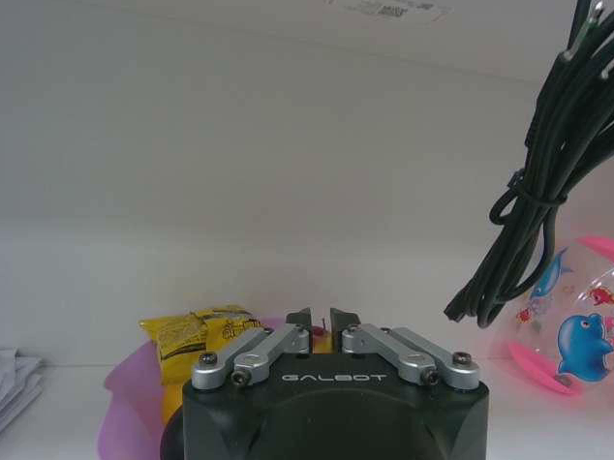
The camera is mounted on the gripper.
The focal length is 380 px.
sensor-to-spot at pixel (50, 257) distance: 36.4 cm
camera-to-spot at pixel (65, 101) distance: 33.9 cm
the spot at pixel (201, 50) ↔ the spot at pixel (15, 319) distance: 31.9 cm
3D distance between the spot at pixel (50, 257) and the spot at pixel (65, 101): 14.9 cm
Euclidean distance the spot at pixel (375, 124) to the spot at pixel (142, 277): 29.4 cm
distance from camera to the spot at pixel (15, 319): 36.5 cm
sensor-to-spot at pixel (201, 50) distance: 35.7 cm
